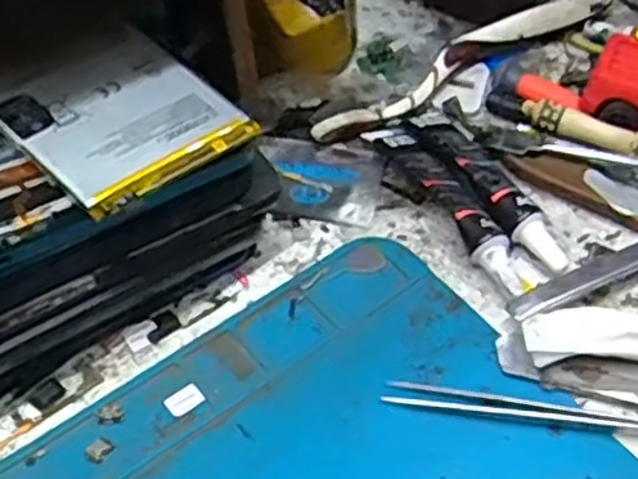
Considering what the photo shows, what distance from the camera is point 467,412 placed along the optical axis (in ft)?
0.966

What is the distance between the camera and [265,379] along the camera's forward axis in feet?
1.020

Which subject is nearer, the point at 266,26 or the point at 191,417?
the point at 191,417

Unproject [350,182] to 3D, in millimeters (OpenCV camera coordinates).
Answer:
(15, -25, 371)

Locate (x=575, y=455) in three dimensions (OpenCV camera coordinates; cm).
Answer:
(9.1, 7.7, 27.9)

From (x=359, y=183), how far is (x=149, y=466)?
15.1 cm

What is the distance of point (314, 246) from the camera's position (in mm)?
351

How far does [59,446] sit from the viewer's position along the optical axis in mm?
301

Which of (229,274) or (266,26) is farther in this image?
(266,26)

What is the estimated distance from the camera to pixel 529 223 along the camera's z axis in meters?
0.336

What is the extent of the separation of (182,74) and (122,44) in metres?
0.027

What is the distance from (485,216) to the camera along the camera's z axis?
336mm

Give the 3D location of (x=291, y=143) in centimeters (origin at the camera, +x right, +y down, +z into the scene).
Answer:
(-1.1, -4.2, 38.5)

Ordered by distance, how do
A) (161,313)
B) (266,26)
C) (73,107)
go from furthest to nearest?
(266,26) → (161,313) → (73,107)

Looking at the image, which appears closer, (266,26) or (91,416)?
(91,416)

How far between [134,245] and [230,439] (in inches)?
2.98

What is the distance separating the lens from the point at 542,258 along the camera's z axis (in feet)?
1.086

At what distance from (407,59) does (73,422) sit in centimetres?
23.0

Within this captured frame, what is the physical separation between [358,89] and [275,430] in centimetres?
18.5

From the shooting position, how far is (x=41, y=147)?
10.94 inches

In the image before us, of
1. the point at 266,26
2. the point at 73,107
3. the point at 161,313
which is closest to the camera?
the point at 73,107

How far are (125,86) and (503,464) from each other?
184 millimetres

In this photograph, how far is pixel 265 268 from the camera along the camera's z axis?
0.348m
